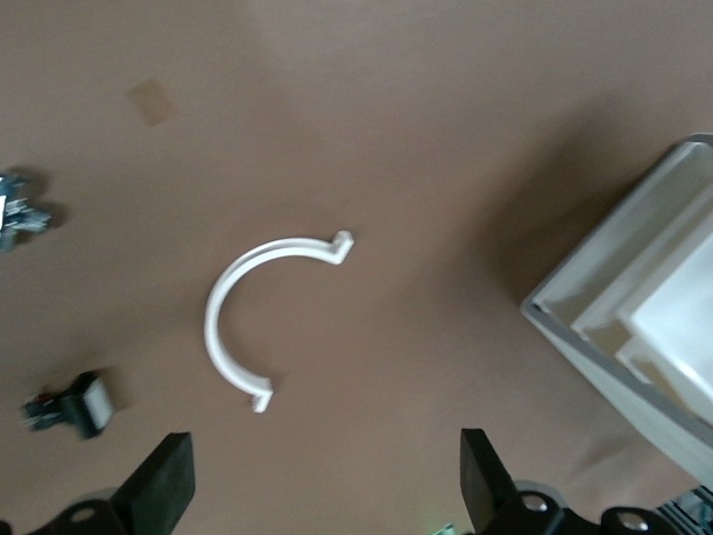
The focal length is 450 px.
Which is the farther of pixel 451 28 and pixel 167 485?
pixel 451 28

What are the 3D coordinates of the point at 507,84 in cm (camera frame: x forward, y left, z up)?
(42.6, -14.3, 17.4)

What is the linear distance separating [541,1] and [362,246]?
0.906 ft

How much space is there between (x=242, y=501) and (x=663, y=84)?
65.0 centimetres

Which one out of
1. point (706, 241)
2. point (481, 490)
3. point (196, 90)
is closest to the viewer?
point (481, 490)

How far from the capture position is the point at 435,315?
0.496 metres

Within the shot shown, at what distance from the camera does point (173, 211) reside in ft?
1.239

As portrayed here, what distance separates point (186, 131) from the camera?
1.179 ft

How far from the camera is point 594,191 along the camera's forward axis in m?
0.501

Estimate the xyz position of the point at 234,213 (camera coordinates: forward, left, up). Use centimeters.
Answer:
(39.4, 10.6, 4.7)

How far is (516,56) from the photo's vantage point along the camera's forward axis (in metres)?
0.419

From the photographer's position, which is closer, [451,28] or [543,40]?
[451,28]

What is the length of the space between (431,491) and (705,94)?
57.7 cm

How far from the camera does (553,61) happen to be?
43.1cm

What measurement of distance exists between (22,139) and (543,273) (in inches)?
20.06

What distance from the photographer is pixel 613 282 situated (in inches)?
17.82

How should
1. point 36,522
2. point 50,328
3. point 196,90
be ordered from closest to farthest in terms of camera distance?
1. point 196,90
2. point 50,328
3. point 36,522

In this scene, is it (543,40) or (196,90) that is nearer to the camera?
(196,90)

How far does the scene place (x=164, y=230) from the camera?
38.1cm

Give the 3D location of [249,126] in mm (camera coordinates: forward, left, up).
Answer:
(372, 88, 116)

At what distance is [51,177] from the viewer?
1.124 feet

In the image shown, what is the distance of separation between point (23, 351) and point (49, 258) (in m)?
0.088

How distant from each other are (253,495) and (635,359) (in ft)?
1.383
